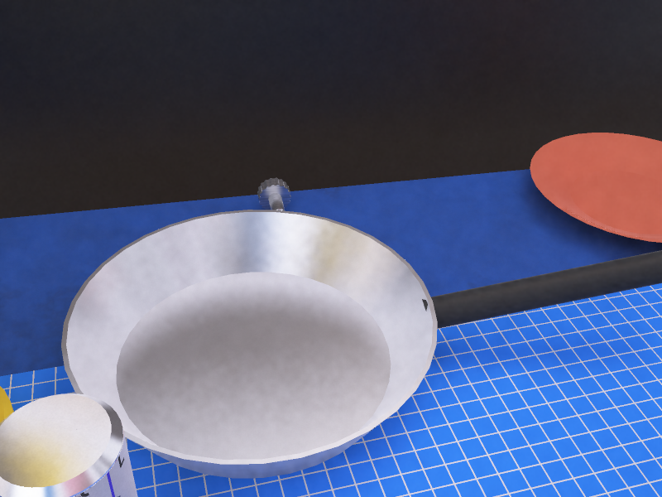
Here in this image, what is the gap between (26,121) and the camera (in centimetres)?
71.2

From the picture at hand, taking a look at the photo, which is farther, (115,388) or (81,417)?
(115,388)

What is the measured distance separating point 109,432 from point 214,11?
0.498 meters

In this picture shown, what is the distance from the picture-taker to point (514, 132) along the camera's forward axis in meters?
0.846

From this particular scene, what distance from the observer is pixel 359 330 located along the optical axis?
529mm

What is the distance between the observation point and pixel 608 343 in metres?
0.531

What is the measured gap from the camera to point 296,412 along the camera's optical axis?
1.531ft

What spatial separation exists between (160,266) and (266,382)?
0.425ft

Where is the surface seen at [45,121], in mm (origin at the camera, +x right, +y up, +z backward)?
(-279, 124, -717)

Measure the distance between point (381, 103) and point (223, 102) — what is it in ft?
0.552

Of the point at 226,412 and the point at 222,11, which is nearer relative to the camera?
the point at 226,412

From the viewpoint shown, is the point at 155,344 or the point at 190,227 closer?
the point at 155,344

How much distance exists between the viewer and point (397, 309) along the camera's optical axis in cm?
52.1

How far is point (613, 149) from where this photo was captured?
0.739 meters

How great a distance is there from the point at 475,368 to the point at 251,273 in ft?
0.613

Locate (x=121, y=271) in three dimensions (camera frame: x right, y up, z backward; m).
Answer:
(-0.150, -0.016, -0.525)

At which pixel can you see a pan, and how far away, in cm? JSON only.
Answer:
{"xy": [277, 335], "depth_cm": 52.2}

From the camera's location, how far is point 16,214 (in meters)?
0.769
